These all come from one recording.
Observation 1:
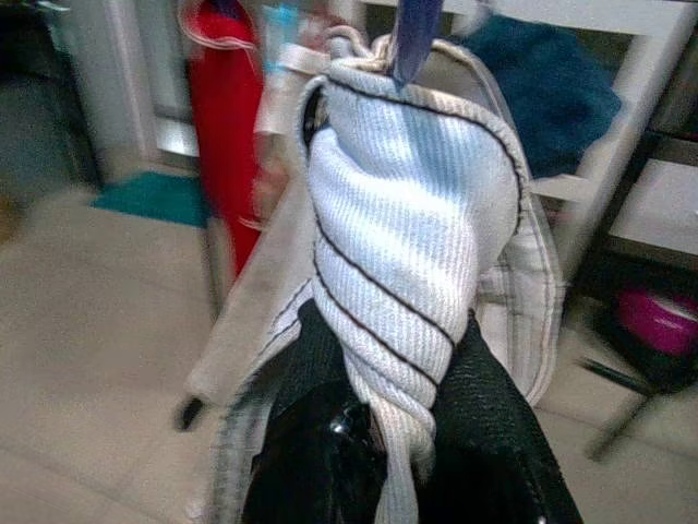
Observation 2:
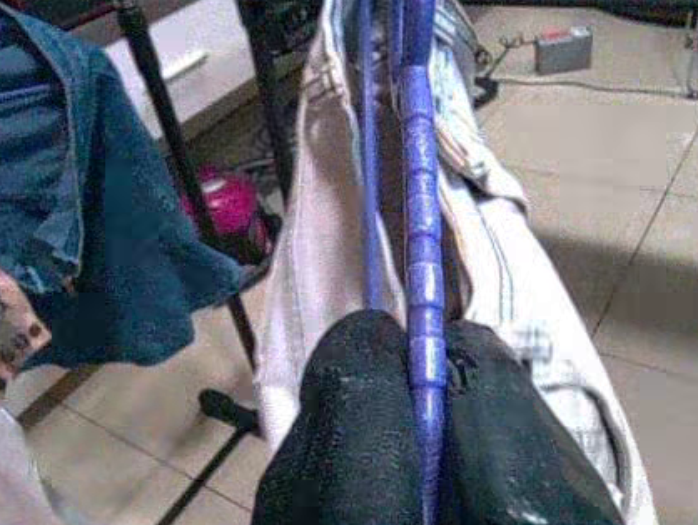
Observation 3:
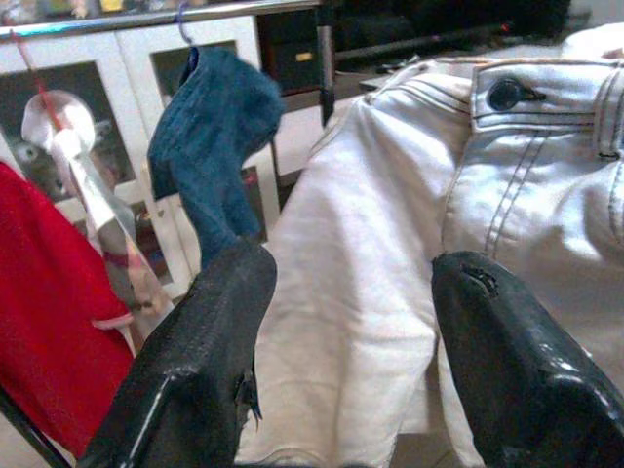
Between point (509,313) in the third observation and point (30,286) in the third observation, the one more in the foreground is point (509,313) in the third observation.
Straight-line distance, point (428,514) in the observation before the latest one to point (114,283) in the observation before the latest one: 64.0 cm.
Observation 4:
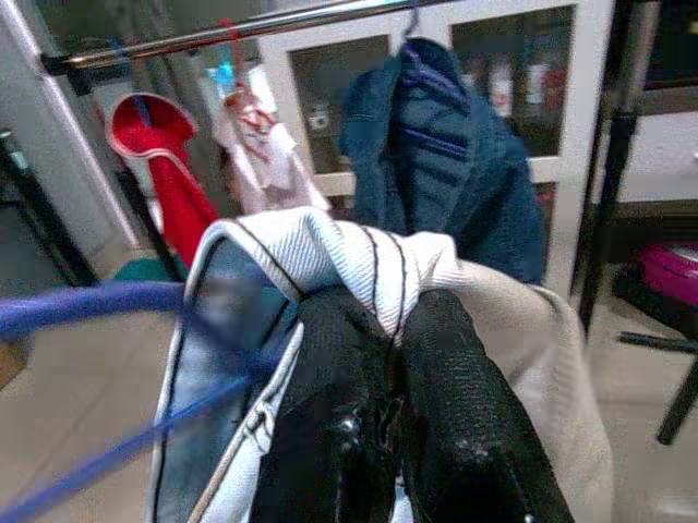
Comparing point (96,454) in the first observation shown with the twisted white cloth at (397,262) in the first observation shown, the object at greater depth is point (96,454) in the first observation shown.
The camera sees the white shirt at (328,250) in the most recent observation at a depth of 8.9 cm.
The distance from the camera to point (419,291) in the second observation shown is 8.2 cm.
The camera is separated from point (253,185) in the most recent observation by 62.9 cm.
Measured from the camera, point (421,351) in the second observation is 7.7 cm away.
